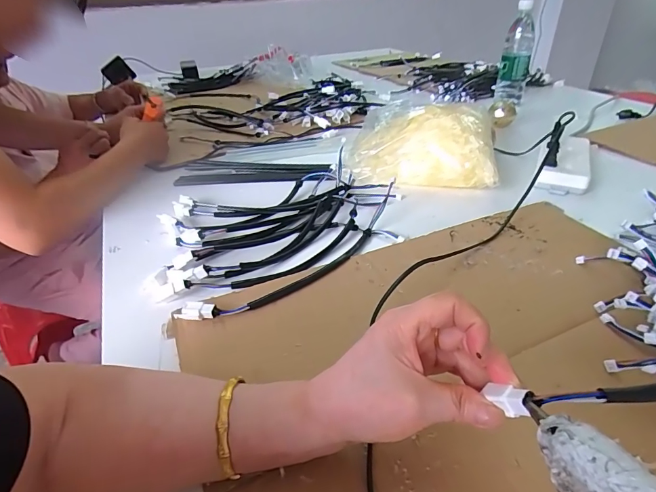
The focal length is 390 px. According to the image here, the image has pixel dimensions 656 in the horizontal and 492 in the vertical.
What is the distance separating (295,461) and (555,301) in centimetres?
30.0

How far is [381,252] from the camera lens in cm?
47.9

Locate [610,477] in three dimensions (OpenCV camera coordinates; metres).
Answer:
(0.101, 0.083, 0.141)

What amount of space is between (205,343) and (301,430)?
0.183 meters

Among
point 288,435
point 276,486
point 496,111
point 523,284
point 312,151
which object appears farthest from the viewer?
point 496,111

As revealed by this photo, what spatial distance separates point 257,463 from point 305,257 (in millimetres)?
261

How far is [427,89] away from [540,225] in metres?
0.769

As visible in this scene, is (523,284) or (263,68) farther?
(263,68)

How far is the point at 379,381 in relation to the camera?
0.225 metres

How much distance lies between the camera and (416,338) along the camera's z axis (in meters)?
0.234

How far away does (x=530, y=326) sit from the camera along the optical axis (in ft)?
1.216

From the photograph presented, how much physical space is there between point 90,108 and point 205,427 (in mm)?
1151

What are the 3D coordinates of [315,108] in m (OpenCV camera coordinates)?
(-0.029, -0.315, 0.904)

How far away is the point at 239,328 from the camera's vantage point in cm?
38.7

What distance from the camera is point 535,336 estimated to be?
36.2 centimetres

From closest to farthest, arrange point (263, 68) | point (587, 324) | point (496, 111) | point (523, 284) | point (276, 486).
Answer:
point (276, 486) < point (587, 324) < point (523, 284) < point (496, 111) < point (263, 68)

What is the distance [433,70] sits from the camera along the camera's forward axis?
1332 millimetres

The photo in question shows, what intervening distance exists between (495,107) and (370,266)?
0.615 meters

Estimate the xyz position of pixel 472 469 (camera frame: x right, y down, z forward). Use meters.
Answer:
(0.097, 0.150, 0.263)

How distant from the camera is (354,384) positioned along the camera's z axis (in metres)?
0.227

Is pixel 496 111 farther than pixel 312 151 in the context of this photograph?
Yes

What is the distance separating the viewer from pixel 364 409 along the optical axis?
8.66 inches

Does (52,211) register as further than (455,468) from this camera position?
Yes
